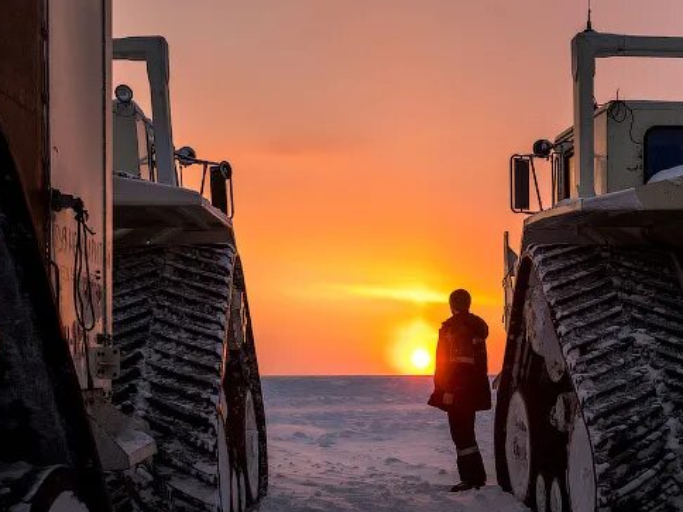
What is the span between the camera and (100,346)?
420cm

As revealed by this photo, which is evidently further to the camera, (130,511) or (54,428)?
(130,511)

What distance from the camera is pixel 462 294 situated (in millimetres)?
8901

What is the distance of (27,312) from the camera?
2402mm

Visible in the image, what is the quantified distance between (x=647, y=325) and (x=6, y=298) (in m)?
3.66

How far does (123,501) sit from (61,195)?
1732 mm

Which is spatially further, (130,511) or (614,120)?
(614,120)

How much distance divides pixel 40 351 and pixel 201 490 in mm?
2399

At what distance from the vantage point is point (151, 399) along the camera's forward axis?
4909mm

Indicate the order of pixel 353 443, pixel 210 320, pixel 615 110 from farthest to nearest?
pixel 353 443 → pixel 615 110 → pixel 210 320

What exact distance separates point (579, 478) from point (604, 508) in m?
0.64

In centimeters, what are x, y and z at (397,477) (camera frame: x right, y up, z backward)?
(49, -194, -844)

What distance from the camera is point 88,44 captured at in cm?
428

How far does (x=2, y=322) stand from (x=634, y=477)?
3.32 m

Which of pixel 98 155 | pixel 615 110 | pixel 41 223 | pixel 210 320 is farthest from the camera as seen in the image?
pixel 615 110

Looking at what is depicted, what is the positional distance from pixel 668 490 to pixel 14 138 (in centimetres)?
331

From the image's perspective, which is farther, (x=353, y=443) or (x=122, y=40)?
(x=353, y=443)

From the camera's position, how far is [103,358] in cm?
420

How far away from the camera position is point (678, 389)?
4.80 m

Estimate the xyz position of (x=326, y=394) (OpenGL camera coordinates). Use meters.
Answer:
(-0.45, -4.44, -31.07)

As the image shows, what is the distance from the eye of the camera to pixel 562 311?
17.8 ft

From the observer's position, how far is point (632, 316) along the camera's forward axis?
5.13 meters

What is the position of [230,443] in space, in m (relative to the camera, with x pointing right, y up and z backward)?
(-0.65, -1.12, -5.80)
